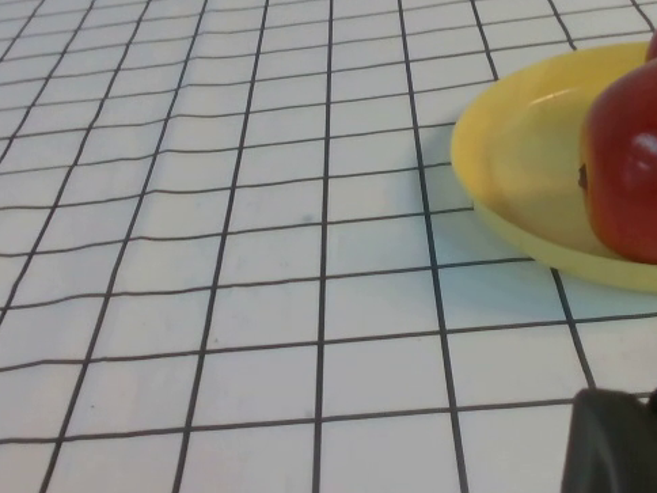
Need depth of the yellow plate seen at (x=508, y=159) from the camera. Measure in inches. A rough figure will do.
16 in
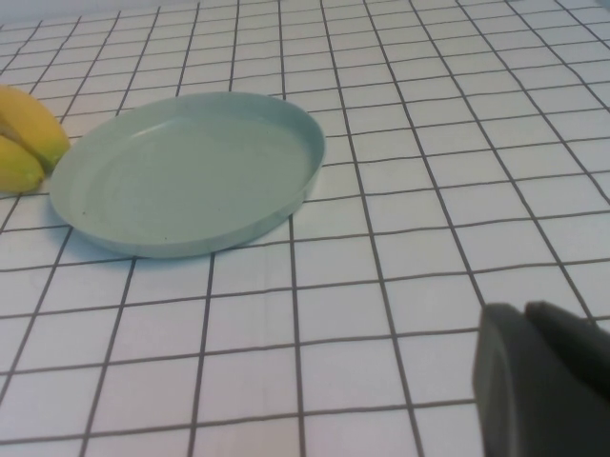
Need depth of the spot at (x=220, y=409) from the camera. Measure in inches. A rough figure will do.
11 in
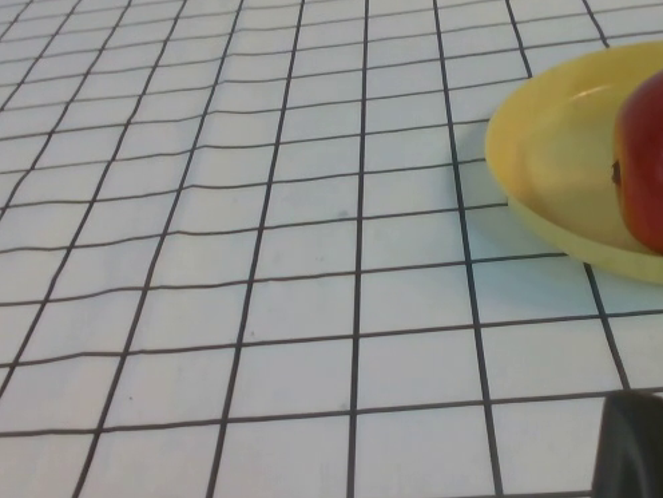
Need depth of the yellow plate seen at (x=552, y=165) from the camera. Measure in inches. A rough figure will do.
15 in
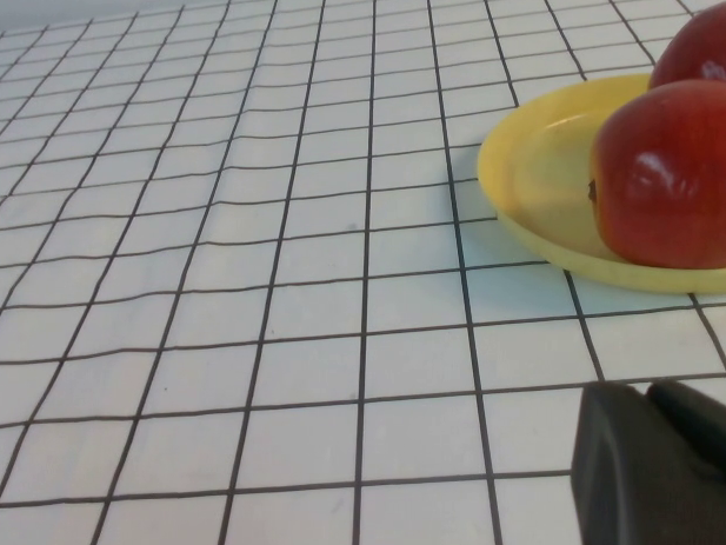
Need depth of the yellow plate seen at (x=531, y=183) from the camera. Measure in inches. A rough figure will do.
15 in
